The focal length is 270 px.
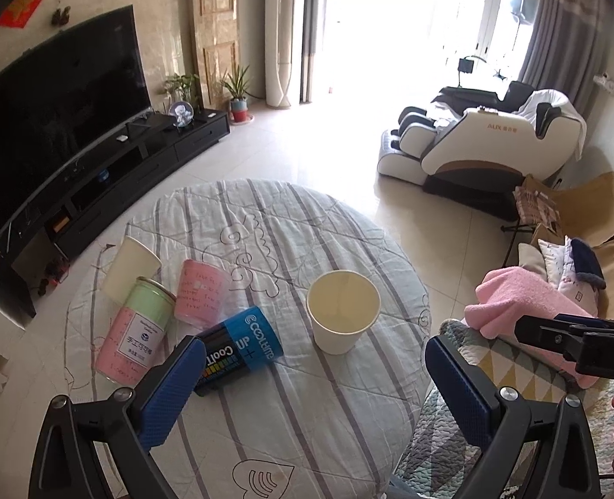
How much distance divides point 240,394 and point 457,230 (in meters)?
1.590

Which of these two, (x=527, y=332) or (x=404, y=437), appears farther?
(x=404, y=437)

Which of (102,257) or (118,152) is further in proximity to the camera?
(118,152)

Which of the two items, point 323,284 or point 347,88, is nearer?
point 323,284

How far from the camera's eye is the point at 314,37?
200.0 centimetres

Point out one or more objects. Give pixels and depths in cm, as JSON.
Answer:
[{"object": "pink cup", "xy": [201, 292], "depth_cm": 28.9}, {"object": "striped quilted table cover", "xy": [276, 408], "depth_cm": 25.6}, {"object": "blue-black can", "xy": [240, 350], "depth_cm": 24.6}, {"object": "white paper cup", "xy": [342, 311], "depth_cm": 29.9}, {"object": "pink-and-green tin", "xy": [136, 326], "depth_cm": 24.8}]

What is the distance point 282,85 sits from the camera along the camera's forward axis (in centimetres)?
227.5

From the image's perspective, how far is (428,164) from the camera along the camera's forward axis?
4.840 feet

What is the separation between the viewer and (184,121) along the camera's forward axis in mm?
1623

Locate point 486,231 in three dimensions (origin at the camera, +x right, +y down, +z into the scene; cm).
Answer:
(119.1, -13.2, 148.0)

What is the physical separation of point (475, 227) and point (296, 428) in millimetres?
1718

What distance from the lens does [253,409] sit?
0.253 meters

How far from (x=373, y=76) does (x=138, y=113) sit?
8.205ft

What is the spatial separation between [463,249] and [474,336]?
2.822 ft

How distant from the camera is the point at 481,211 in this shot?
63.07 inches

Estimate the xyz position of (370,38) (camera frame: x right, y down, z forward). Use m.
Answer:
(0.687, -2.392, 2.231)

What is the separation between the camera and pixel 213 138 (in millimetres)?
1876

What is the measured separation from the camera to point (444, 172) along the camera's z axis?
4.817 feet
